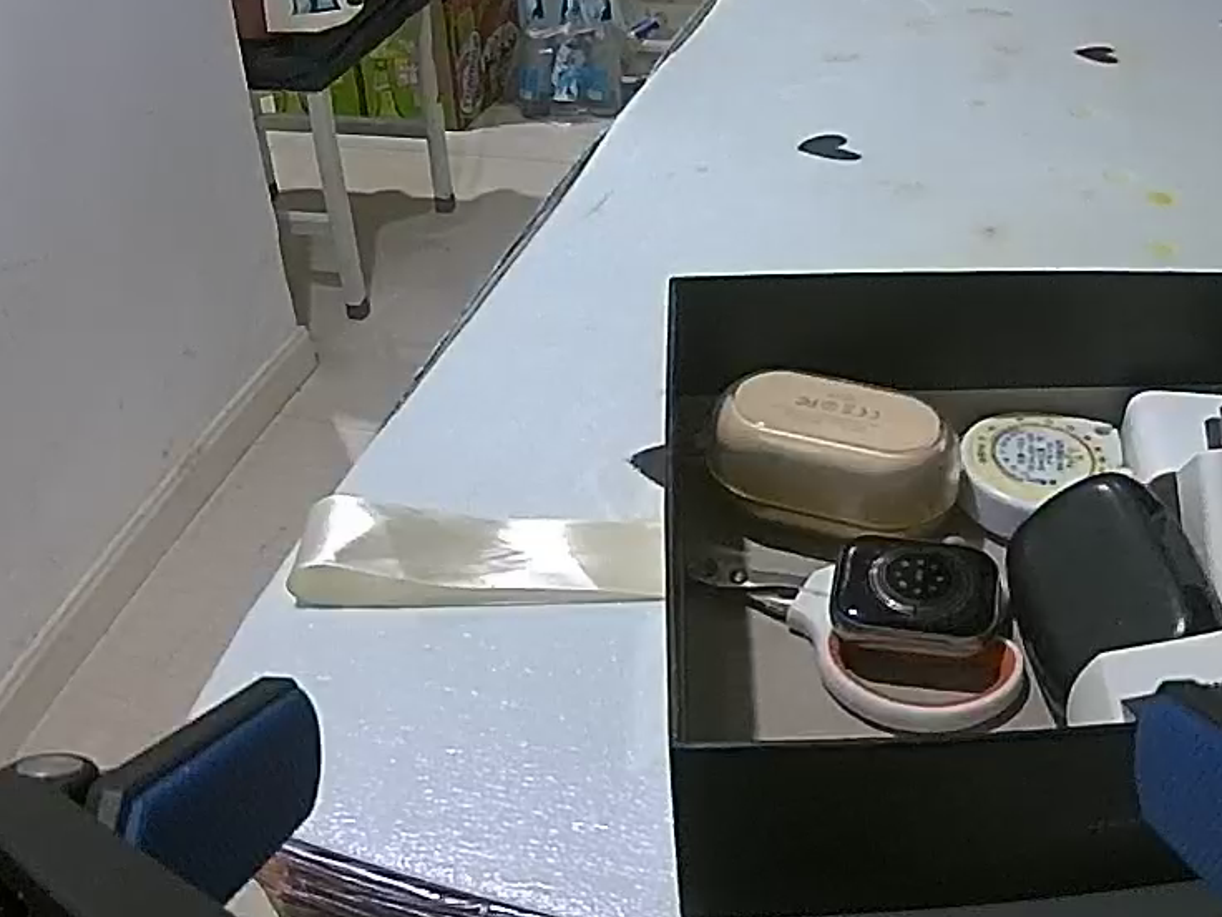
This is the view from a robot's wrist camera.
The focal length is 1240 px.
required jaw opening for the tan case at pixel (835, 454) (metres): 0.045
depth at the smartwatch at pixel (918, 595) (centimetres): 32.5
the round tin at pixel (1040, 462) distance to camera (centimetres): 37.2
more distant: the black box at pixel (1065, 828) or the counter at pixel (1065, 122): counter
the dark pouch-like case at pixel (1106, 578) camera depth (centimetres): 31.3
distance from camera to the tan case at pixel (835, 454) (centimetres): 34.8
